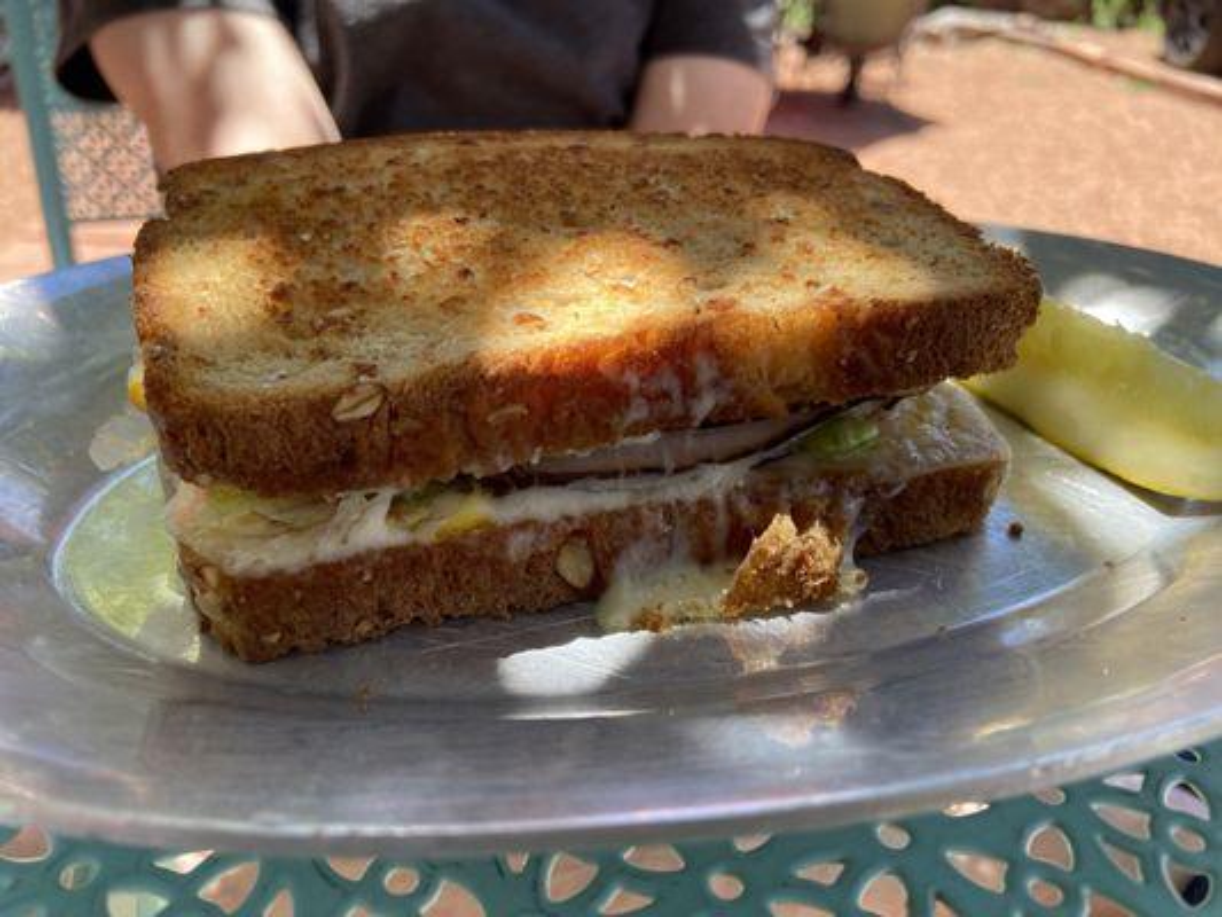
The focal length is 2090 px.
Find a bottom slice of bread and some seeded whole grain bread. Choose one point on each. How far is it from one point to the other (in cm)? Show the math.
Bottom slice of bread: pixel (599, 544), depth ≈ 30.1 cm
Seeded whole grain bread: pixel (542, 299), depth ≈ 29.5 cm
Difference across the image ≈ 3.6 cm
Depth difference = 30.1 − 29.5 = 0.6 cm
Total distance = √(difference across the image² + depth difference²) = √(3.6² + 0.6²) = 3.6 cm
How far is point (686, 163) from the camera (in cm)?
34.4
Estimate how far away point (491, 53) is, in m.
0.440
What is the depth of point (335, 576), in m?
0.291
